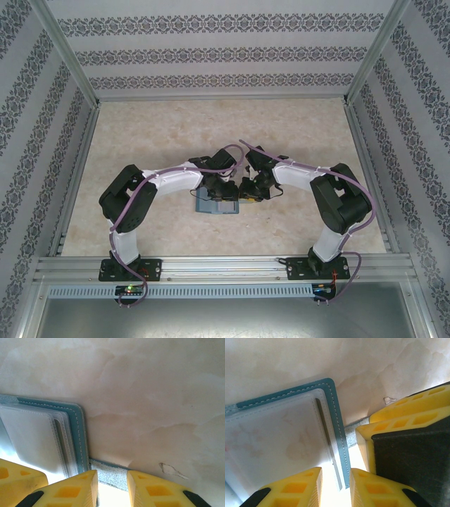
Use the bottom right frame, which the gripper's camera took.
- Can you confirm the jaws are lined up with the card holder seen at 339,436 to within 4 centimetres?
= Yes
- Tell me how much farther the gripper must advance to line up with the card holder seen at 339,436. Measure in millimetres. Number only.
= 24
